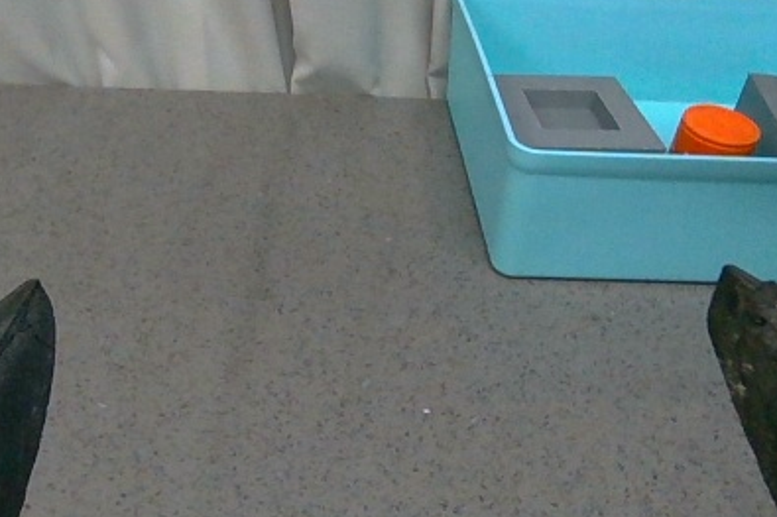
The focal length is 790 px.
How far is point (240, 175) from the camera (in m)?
0.576
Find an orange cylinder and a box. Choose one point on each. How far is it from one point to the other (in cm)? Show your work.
Orange cylinder: pixel (713, 128), depth ≈ 50.2 cm
Box: pixel (563, 213), depth ≈ 45.4 cm
Offset across the image ≈ 12.4 cm
Depth offset = 50.2 - 45.4 = 4.8 cm
Distance = √(offset across the image² + depth offset²) = √(12.4² + 4.8²) = 13.3 cm
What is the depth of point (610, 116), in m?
0.496
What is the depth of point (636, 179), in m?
0.435
